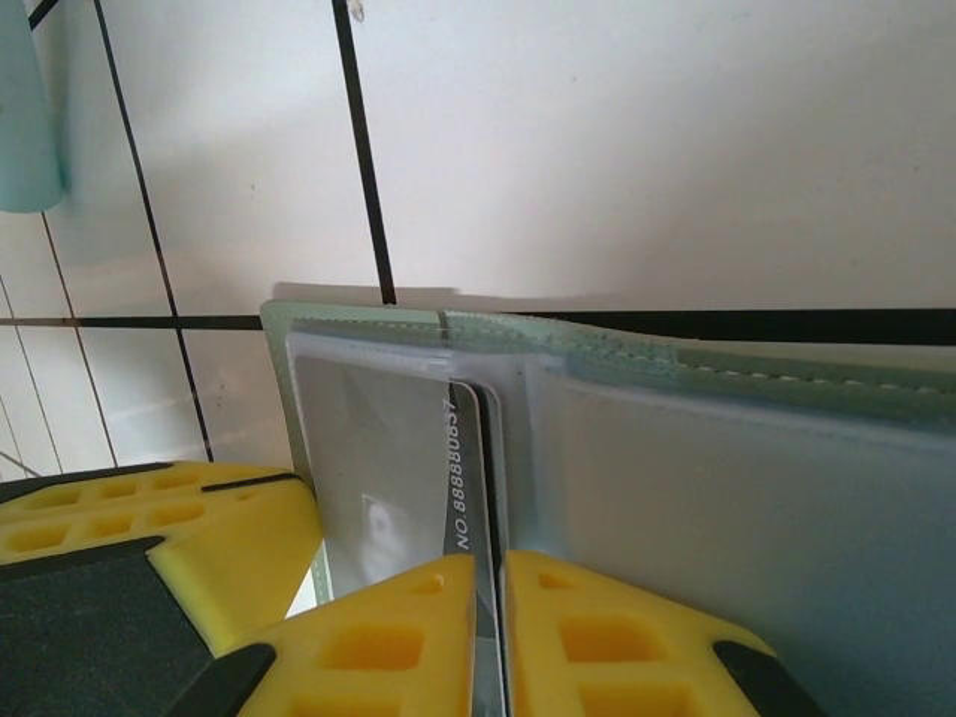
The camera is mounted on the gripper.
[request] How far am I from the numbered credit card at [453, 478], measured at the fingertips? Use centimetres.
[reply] approx. 2 centimetres
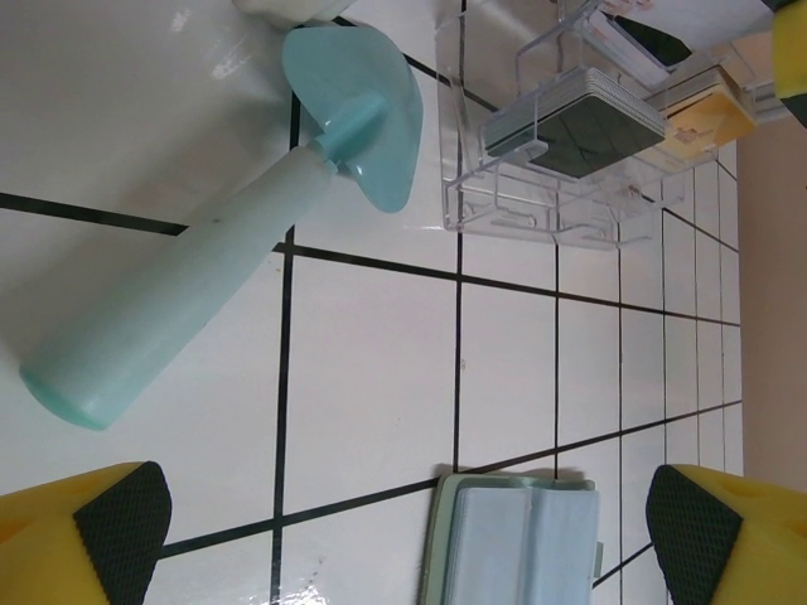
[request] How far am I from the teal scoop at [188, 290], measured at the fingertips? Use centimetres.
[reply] approx. 8 centimetres
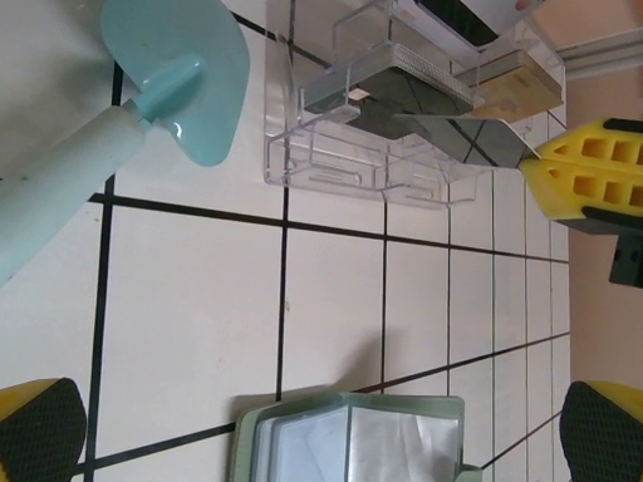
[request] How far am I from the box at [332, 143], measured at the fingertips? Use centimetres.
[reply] approx. 22 centimetres
